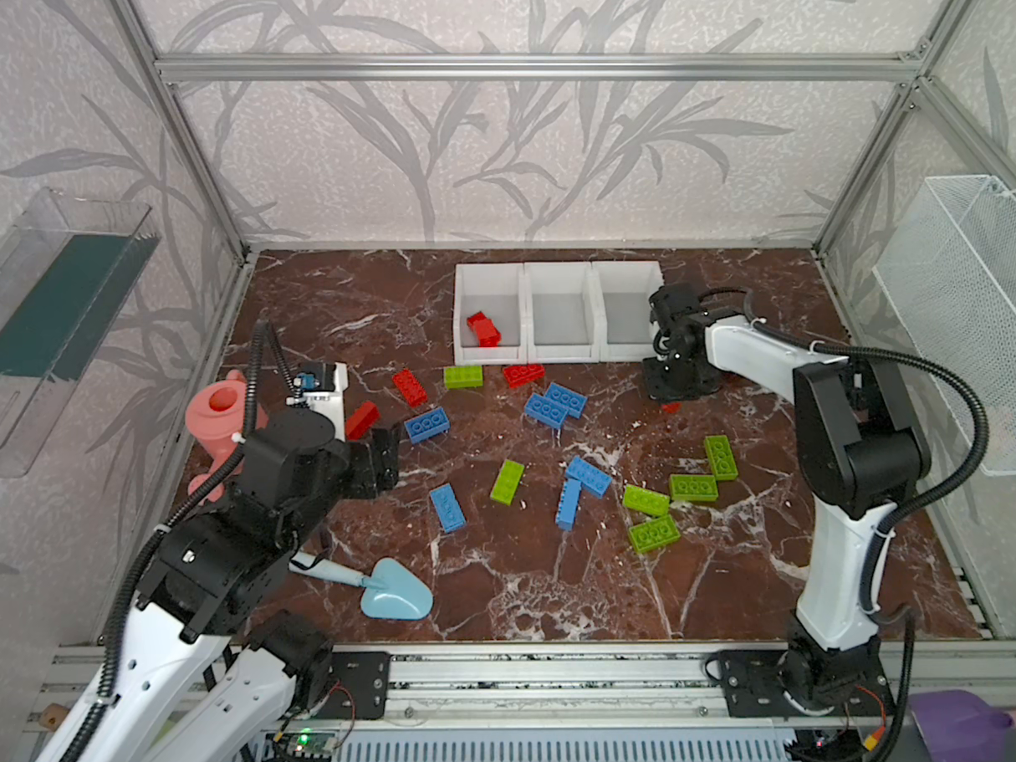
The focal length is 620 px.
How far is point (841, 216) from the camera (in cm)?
118.7
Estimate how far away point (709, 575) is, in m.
0.837
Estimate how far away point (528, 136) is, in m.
1.089
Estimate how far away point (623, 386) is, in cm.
102.9
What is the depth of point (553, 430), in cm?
97.3
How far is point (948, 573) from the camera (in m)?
0.842
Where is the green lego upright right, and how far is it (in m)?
(724, 467), 0.916 m
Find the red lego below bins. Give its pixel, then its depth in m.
(519, 375), 1.021 m
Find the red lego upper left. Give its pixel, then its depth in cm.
(415, 393), 99.8 cm
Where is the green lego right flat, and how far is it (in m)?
(683, 485), 0.896 m
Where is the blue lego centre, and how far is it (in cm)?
(594, 478), 91.3 cm
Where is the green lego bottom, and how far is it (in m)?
(645, 537), 0.853 m
